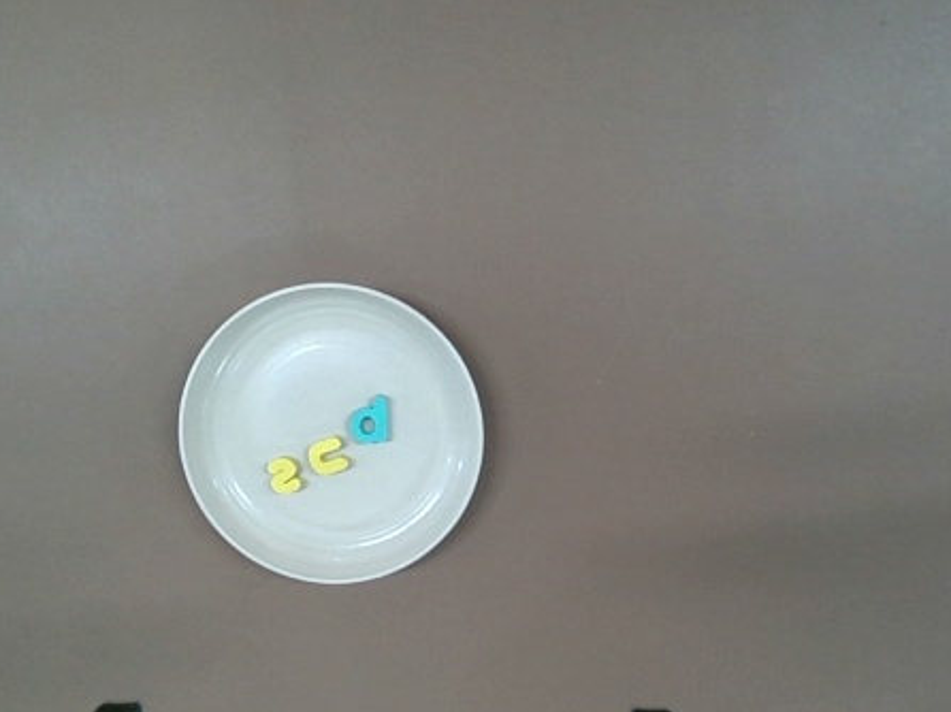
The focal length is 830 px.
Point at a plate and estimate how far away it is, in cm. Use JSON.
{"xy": [331, 435], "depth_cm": 55.5}
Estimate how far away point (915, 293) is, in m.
0.531
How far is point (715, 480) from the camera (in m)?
0.557
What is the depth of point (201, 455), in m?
0.551
